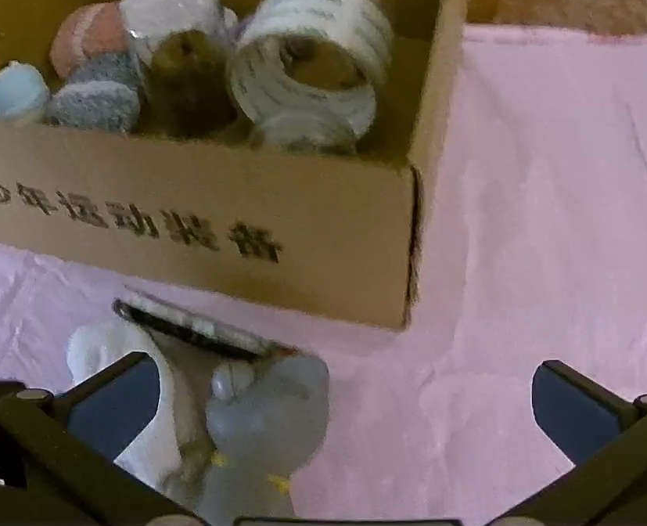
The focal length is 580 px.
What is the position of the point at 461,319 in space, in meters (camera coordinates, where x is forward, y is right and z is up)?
(0.258, 0.062, -0.026)

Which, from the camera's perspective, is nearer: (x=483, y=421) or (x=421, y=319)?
(x=483, y=421)

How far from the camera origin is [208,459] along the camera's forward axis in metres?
0.203

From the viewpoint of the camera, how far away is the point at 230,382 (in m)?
0.196

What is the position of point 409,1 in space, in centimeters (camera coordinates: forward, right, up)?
(34.5, 5.5, 16.7)

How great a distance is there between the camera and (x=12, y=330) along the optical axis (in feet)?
0.898

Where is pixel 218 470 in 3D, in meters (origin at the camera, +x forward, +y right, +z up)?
(0.196, -0.038, -0.074)

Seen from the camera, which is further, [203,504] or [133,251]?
[133,251]

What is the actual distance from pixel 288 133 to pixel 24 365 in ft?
0.574

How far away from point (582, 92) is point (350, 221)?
22.4 centimetres

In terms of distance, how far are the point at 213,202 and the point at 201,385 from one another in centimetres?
7.2

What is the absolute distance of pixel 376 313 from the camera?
0.820ft

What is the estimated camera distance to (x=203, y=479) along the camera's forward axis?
19.7 centimetres

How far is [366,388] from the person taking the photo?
0.245m

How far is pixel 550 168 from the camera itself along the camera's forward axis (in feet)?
0.987

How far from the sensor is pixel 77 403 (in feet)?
0.324

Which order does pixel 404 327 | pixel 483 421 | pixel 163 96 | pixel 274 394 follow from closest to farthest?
pixel 274 394, pixel 483 421, pixel 404 327, pixel 163 96

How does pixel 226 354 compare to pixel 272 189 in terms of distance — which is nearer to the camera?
pixel 272 189

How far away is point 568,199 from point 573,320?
73 mm

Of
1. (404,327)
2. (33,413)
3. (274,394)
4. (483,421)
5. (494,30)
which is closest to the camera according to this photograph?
(33,413)

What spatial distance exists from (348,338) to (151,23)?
183mm

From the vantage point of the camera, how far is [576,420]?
107 millimetres

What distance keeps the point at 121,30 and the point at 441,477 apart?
32.7 cm
